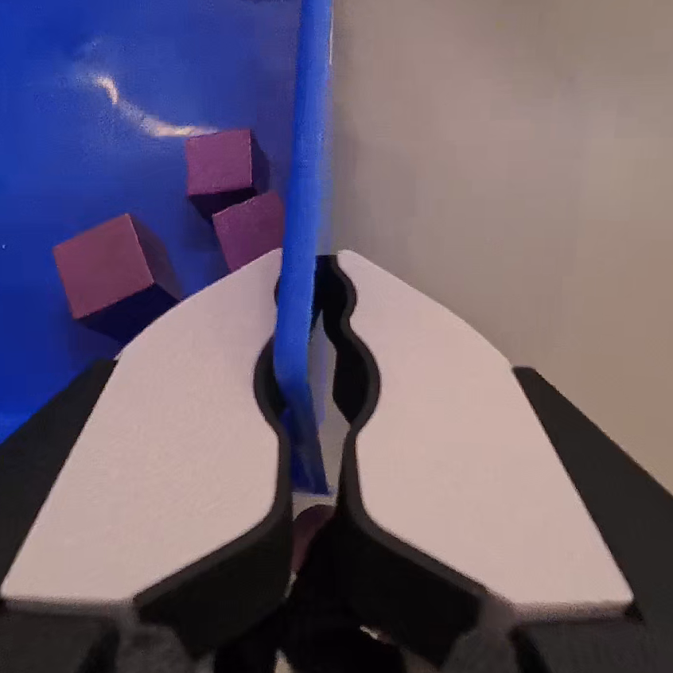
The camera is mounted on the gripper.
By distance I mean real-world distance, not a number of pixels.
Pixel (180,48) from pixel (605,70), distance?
about 15 cm
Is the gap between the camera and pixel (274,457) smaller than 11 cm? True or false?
true
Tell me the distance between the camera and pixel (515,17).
about 23 cm
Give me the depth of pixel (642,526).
about 7 cm
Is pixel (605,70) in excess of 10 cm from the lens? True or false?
true
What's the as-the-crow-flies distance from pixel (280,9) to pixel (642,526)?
about 21 cm
